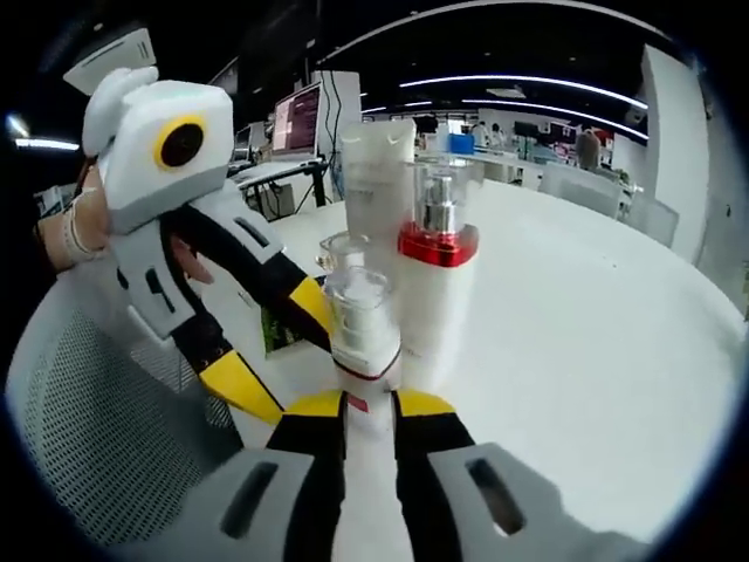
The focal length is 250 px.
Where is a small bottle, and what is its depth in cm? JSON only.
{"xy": [365, 338], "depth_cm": 10.1}
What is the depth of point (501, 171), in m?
3.144
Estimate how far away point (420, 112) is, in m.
4.608
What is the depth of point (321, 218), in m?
0.571
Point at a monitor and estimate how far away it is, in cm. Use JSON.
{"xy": [295, 129], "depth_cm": 63.8}
